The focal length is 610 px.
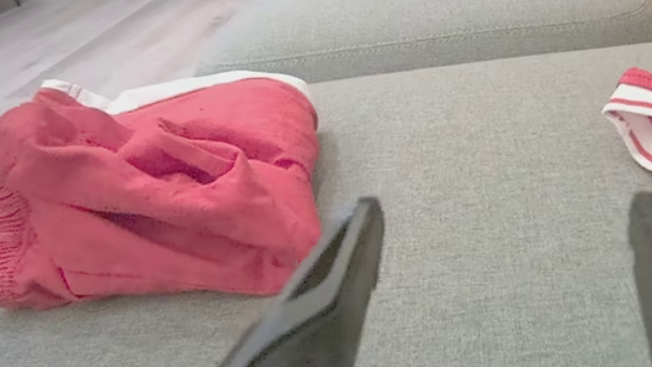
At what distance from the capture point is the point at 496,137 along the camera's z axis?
13.18 inches

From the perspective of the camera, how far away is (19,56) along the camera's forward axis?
2.405 meters

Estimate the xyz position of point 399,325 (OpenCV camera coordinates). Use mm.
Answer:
(28, 55, 239)

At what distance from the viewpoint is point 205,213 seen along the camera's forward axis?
261 millimetres

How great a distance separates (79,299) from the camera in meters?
0.304

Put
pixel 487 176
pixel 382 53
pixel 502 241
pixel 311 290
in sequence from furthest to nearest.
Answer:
pixel 382 53 → pixel 487 176 → pixel 502 241 → pixel 311 290

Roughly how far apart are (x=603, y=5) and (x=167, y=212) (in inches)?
21.35

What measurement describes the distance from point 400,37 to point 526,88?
30.0cm

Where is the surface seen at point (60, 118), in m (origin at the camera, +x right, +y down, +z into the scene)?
(-0.131, -0.034, 0.356)

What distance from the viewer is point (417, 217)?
28.9 centimetres

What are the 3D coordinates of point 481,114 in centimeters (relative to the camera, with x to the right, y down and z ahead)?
(9.3, -4.2, 36.3)

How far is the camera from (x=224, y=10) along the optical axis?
2371mm

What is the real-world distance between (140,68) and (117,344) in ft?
5.823

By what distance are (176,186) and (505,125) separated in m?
0.177

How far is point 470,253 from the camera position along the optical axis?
0.259 m

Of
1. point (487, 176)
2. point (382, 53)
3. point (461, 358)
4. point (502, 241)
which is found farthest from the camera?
point (382, 53)

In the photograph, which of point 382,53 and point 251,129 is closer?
point 251,129

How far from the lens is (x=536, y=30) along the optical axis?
619 millimetres

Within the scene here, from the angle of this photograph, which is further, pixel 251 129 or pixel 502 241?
pixel 251 129

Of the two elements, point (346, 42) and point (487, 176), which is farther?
point (346, 42)

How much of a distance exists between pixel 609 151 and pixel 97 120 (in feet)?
0.878

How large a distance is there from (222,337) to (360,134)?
0.519 ft

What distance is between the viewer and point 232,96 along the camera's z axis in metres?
0.349
